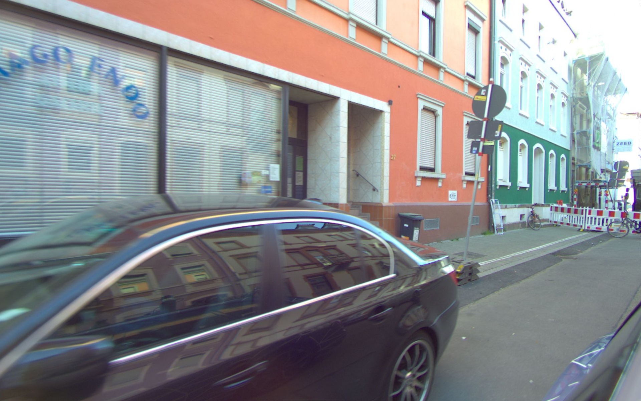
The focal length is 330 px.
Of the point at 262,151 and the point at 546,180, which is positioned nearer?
the point at 262,151

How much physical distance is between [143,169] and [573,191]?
24.3 metres

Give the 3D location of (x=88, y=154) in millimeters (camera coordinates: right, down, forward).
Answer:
(-3025, -535, 4412)

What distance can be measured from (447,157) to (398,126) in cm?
264

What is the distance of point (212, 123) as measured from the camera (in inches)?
217

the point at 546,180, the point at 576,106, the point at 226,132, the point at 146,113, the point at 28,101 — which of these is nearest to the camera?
the point at 28,101

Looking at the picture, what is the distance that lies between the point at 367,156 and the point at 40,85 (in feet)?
21.7

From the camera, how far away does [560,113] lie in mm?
18744

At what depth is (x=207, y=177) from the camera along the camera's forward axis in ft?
18.0

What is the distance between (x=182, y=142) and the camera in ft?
17.1

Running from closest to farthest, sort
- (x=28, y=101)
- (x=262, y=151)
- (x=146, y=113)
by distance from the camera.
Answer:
(x=28, y=101) < (x=146, y=113) < (x=262, y=151)

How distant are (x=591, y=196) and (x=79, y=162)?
3081cm

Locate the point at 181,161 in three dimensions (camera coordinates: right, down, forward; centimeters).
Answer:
(-213, -53, 524)

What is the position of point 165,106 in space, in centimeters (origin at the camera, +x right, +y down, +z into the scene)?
(-219, -126, 481)

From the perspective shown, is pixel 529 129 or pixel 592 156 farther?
pixel 592 156

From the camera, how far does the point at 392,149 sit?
8554 millimetres

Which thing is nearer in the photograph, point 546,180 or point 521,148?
point 521,148

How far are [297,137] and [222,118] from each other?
239 centimetres

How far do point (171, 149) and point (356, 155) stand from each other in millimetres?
5131

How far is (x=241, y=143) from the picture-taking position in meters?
5.89

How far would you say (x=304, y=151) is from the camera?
26.0 feet

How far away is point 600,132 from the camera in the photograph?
823 inches

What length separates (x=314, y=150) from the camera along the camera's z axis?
778cm
